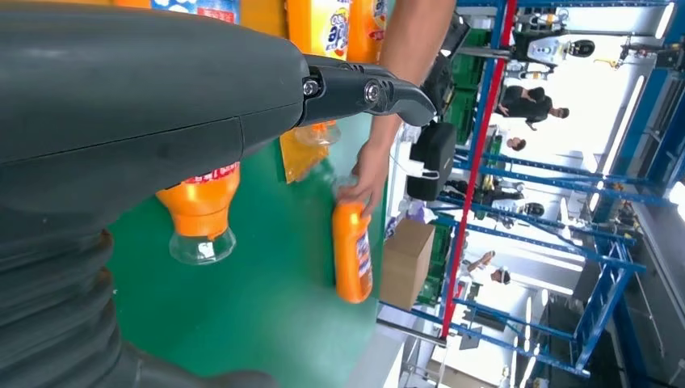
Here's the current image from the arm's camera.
**Question:** Please verify whether the lens is less than 10 centimetres from the point at column 127, row 221. Reply YES or NO.
**Answer:** NO.

